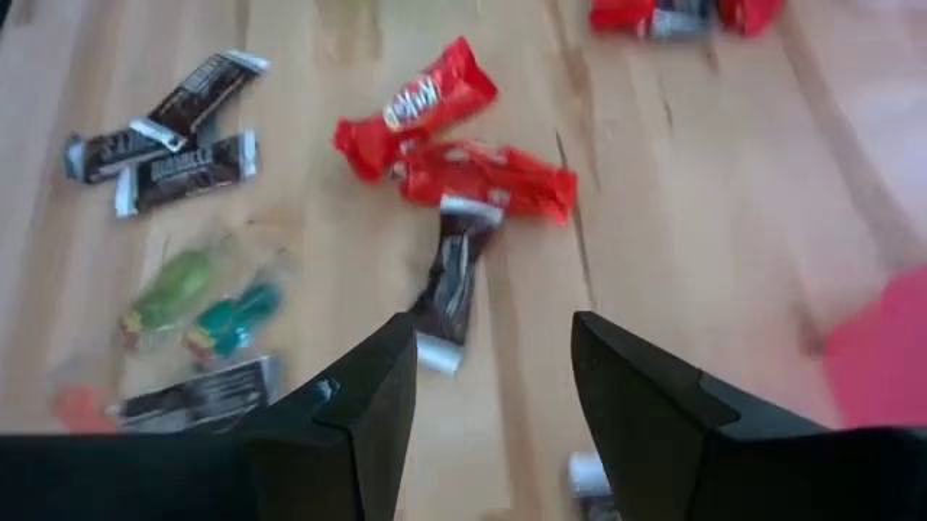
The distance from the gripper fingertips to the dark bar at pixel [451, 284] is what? 96 millimeters
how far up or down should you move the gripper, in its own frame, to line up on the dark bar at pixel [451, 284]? 27 millimeters down
